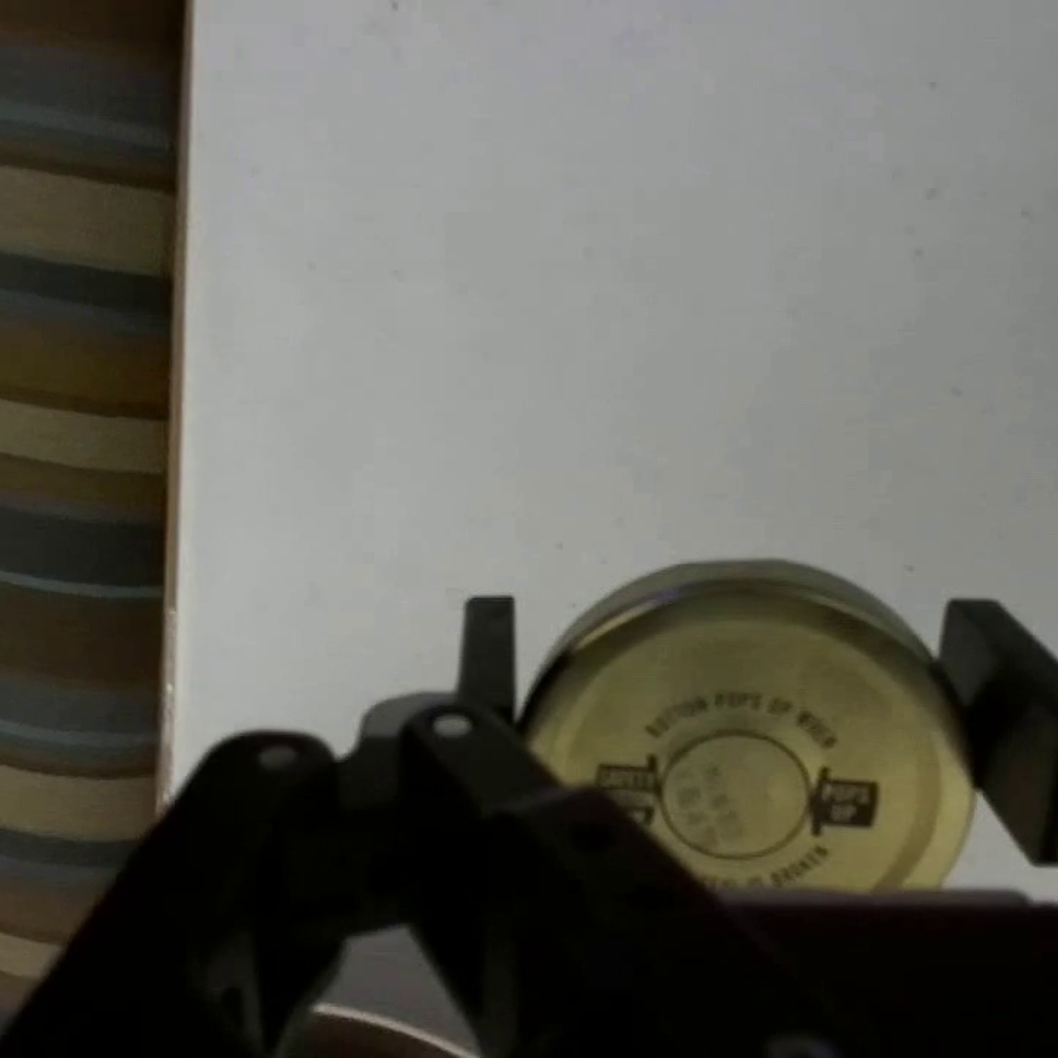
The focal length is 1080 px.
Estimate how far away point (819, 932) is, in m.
0.09
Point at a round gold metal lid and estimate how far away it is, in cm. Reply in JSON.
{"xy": [738, 700], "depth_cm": 15.2}
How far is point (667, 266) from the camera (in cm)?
23.7
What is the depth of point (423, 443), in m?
0.26
